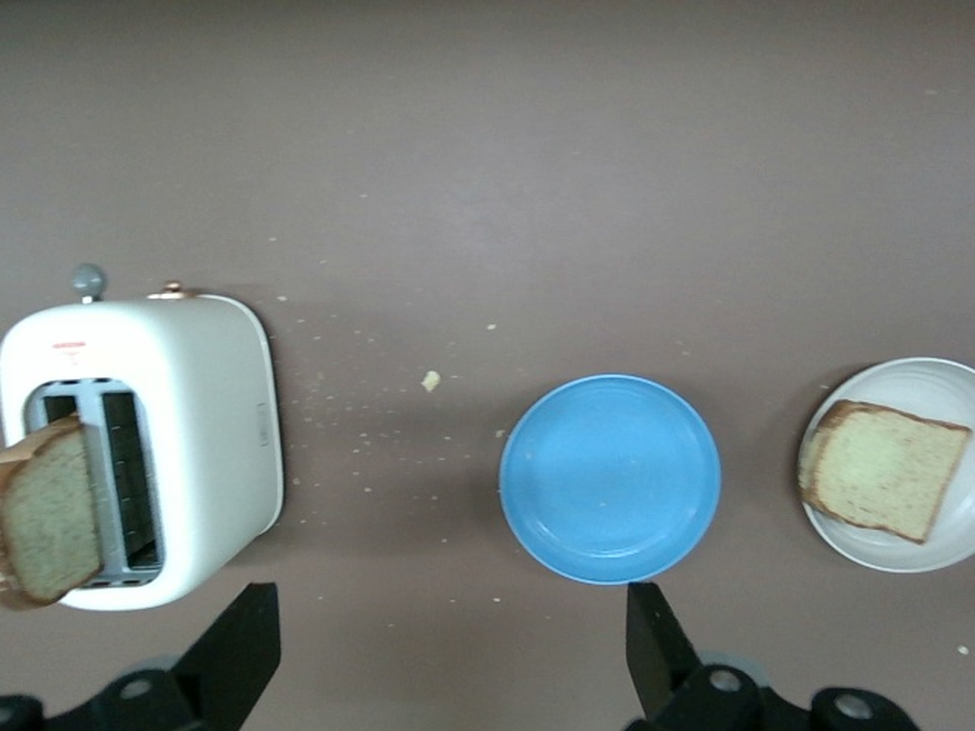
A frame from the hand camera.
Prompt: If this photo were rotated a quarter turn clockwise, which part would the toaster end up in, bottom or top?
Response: top

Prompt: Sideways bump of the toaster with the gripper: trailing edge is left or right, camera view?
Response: right

